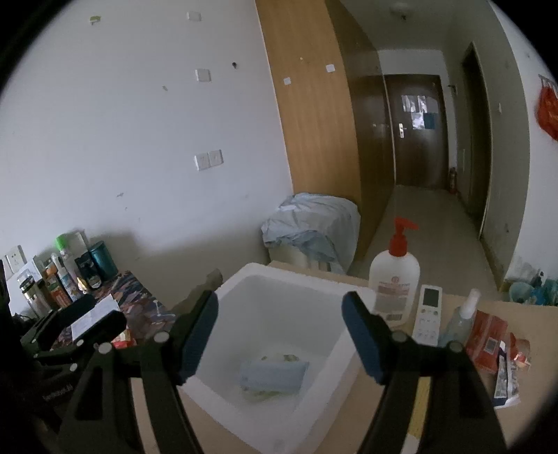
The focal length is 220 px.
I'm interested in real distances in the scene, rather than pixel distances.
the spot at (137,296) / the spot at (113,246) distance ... 0.38 m.
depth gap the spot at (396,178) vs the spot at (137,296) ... 2.78 m.
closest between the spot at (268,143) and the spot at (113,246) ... The spot at (113,246).
